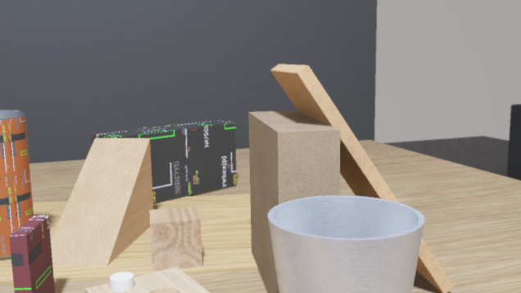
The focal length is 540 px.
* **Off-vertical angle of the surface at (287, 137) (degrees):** 0
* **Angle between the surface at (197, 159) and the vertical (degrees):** 0
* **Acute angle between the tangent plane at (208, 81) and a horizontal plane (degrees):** 90
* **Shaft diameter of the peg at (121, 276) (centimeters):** 1.7
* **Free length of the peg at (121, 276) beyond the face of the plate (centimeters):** 0.8
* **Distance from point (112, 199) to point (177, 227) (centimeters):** 10.2
